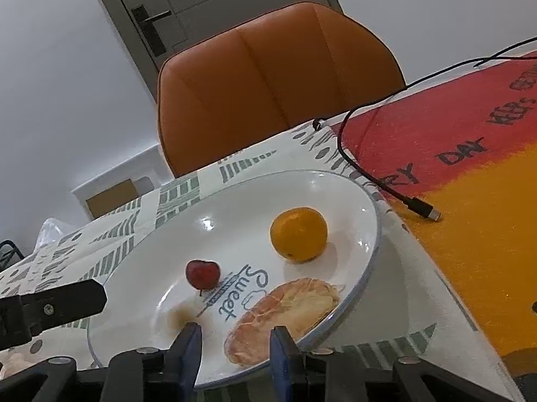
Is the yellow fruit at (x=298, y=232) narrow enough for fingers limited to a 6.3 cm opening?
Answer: yes
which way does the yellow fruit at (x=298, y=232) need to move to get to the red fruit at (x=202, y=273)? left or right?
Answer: left
